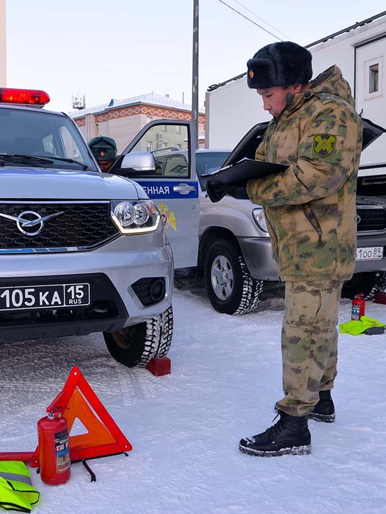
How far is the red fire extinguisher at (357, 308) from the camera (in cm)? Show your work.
Endpoints: (359, 293), (357, 320)
True size ≈ 22.6 cm
Size in pixels = √((359 - 357)² + (320 - 293)²) = 27 px
Focal length ≈ 560 px
Depth = focal length × true size / size in pixels = 560 × 22.6 / 27 = 468.7 cm
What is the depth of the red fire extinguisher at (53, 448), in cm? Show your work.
Endpoints: (52, 412), (55, 485)
True size ≈ 28.0 cm
Size in pixels = √((55 - 52)² + (485 - 412)²) = 73 px
Depth = focal length × true size / size in pixels = 560 × 28.0 / 73 = 214.8 cm
